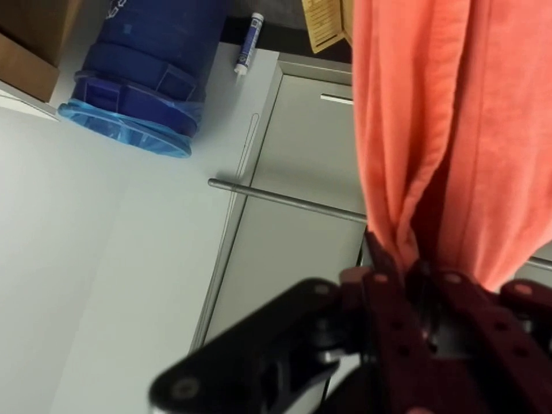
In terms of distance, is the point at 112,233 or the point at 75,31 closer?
the point at 75,31

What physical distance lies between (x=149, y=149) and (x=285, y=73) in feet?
2.888

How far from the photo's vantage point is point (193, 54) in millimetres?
1956

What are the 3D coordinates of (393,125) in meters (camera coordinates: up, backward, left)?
(0.026, -0.133, -0.038)

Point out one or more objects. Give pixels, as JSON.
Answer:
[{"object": "bunched shirt", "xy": [549, 110]}]

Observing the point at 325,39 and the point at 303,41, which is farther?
the point at 303,41

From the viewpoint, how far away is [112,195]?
8.172 ft

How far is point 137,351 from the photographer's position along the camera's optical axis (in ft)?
7.756

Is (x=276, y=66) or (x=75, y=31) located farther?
(x=276, y=66)

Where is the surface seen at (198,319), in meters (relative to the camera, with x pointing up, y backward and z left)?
(-0.612, -2.322, 0.417)

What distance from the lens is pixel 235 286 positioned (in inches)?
93.96

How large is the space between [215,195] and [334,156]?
703 millimetres

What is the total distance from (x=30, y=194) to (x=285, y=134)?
4.397 feet

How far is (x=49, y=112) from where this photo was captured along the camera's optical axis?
189.9 cm

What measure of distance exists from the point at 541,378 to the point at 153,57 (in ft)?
6.496

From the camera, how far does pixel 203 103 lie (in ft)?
6.808

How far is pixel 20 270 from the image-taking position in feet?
7.250

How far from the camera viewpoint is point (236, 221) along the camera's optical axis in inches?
94.93
